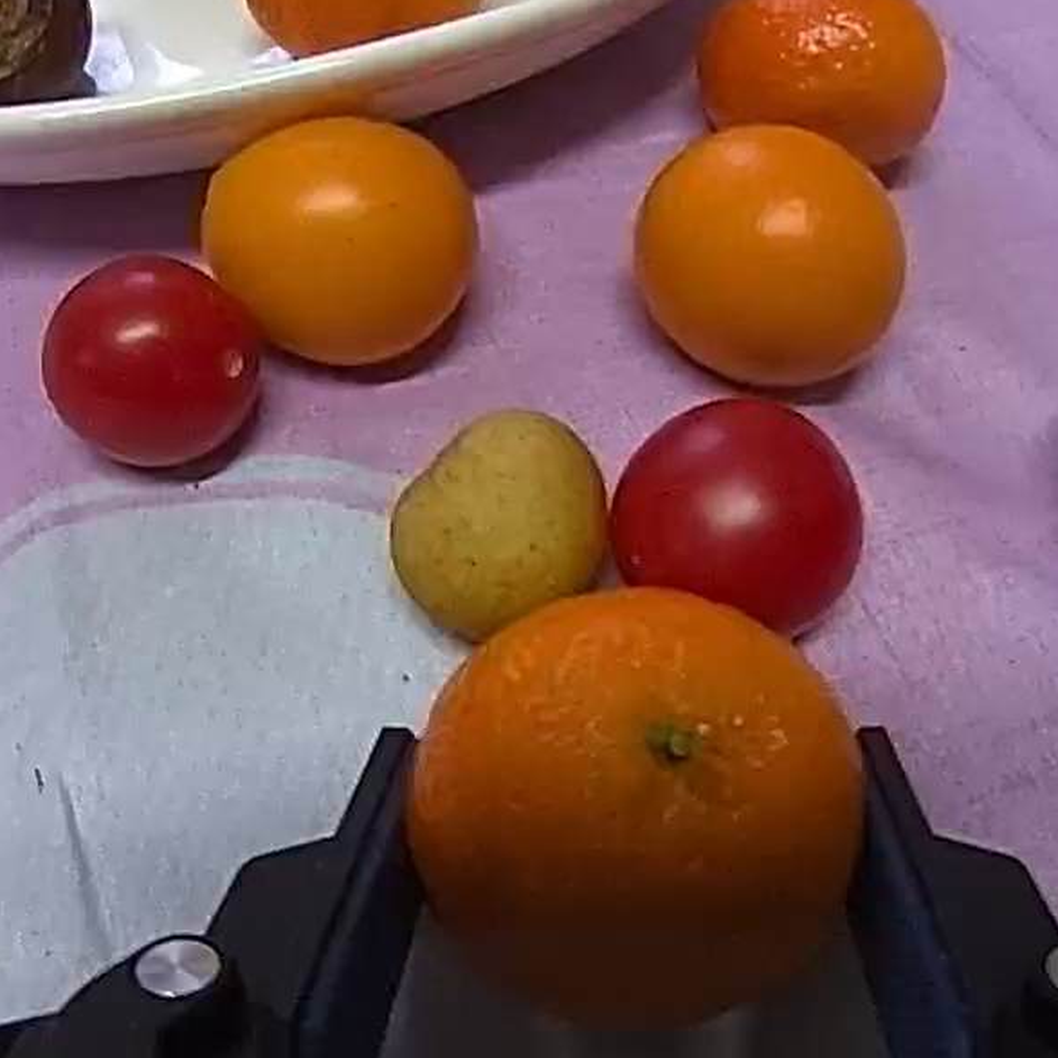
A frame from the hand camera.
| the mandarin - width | 1.7 in. |
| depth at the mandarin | 3.7 in. |
